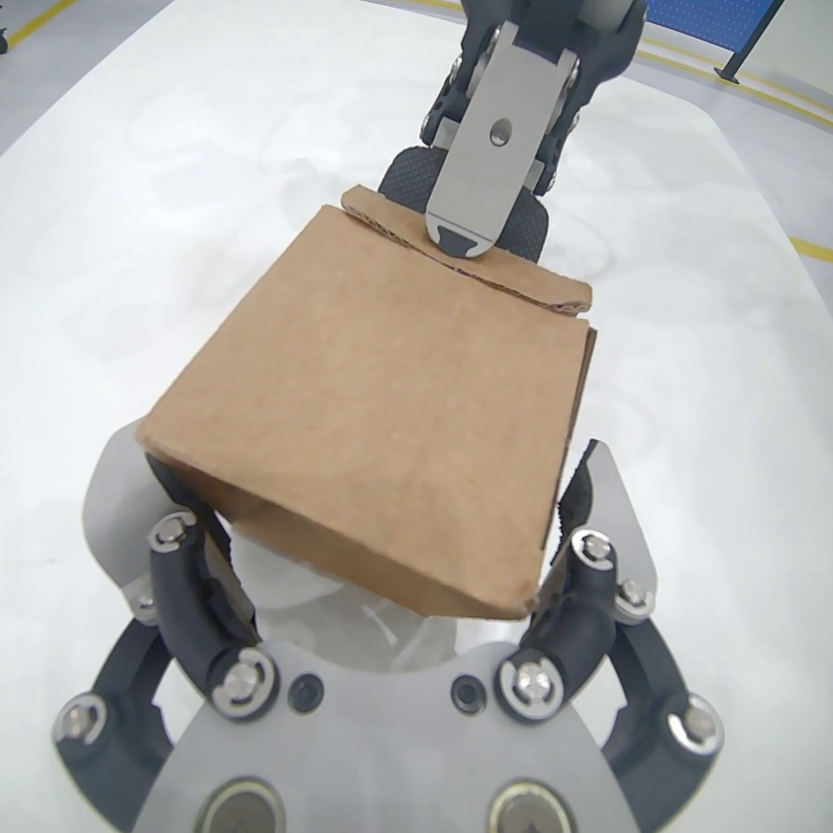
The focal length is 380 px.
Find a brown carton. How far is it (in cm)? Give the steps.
Location: (378, 418)
Opposite edges: (221, 326), (560, 473)
Size in the image = sqrt((560 - 221)^2 + (473 - 326)^2) = 369 px
True size: about 8.7 cm
Distance = focal length * true size / size in the image = 380 * 8.7 / 369 = 9.0 cm
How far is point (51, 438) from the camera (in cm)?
13.9
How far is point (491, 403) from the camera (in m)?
0.091
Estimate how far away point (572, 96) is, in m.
0.106
